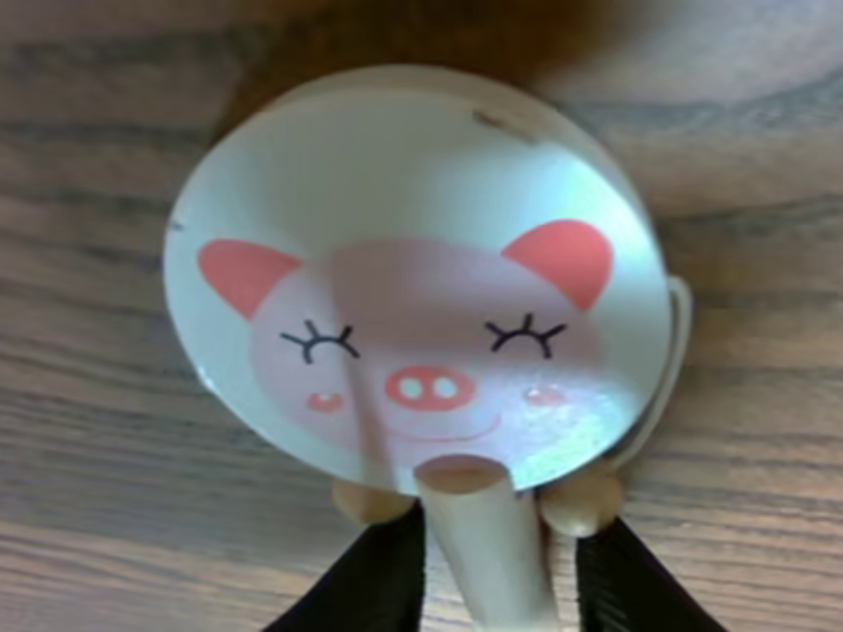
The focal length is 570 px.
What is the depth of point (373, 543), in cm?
7.4
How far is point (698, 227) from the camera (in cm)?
6.1
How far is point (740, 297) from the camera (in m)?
0.067
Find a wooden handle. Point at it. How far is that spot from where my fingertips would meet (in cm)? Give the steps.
Where the fingertips would meet: at (500, 520), depth ≈ 9.5 cm
Wooden handle: at (483, 520), depth ≈ 7.7 cm
Forward = object depth - fingertip depth = 7.7 - 9.5 = -1.8 cm
Right of the fingertips ≈ -0.2 cm
Down from the fingertips ≈ -0.6 cm
Straight-line distance = √(forward² + right² + down²) = √((-1.8)² + (-0.2)² + (-0.6)²) = 1.9 cm
